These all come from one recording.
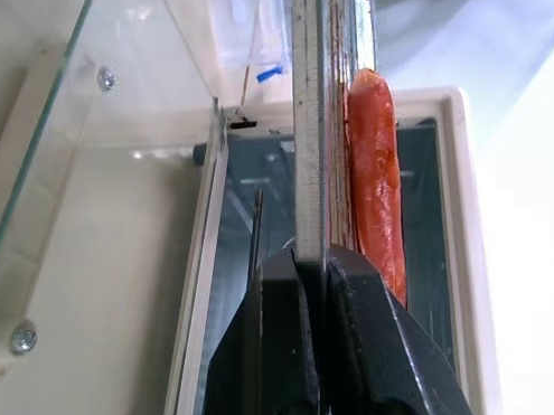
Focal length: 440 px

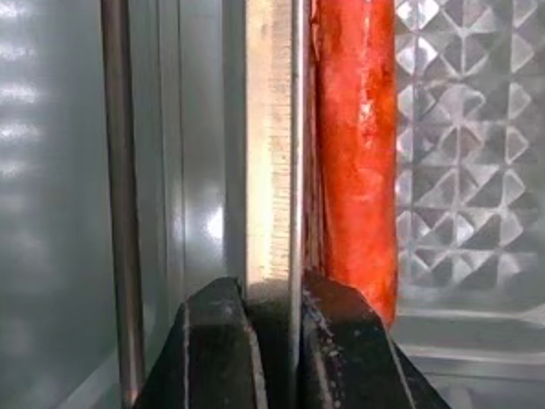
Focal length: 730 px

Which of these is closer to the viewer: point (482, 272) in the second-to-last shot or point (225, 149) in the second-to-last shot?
Point (482, 272) in the second-to-last shot
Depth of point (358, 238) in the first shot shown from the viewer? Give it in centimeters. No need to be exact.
14 centimeters
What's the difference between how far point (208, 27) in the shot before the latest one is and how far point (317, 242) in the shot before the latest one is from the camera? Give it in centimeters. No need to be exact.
35 centimeters
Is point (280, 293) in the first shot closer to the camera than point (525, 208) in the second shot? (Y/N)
Y
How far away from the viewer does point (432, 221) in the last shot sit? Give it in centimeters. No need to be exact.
29 centimeters
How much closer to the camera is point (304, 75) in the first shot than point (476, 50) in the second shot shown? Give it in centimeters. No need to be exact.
20 centimeters
